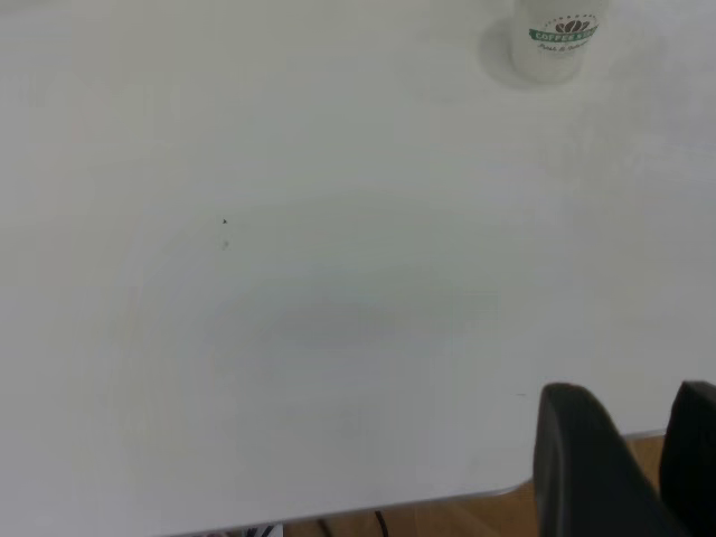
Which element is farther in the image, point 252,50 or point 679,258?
point 252,50

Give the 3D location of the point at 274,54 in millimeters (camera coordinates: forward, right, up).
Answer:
(638, -84, 207)

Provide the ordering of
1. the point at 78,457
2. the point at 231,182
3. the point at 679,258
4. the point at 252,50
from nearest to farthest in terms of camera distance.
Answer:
1. the point at 78,457
2. the point at 679,258
3. the point at 231,182
4. the point at 252,50

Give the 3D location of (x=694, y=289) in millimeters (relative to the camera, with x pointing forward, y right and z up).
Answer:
(519, 246, -9)

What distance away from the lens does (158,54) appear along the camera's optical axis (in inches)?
25.31

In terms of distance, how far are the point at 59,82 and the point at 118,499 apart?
38.4cm

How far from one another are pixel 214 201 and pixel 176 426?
0.616ft

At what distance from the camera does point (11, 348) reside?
0.52 metres

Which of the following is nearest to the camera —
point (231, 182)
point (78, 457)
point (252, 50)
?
point (78, 457)

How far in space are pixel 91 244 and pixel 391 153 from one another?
0.26 m

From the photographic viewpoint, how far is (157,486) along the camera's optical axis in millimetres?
469

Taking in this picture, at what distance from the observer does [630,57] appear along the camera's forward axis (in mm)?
622

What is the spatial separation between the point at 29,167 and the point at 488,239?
392mm

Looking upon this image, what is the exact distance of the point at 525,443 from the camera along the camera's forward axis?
0.47 metres

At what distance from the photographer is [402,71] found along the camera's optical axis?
2.049ft

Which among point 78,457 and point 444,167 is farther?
point 444,167

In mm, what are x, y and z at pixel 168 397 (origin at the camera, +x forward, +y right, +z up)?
(496, -142, -87)

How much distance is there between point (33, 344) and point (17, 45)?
1.026ft

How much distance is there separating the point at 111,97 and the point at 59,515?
1.177 feet

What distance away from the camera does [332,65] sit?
63.0 cm

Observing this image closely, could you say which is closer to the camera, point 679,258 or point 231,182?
point 679,258

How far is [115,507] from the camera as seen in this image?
464 millimetres

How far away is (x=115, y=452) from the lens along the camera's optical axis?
48.0 centimetres
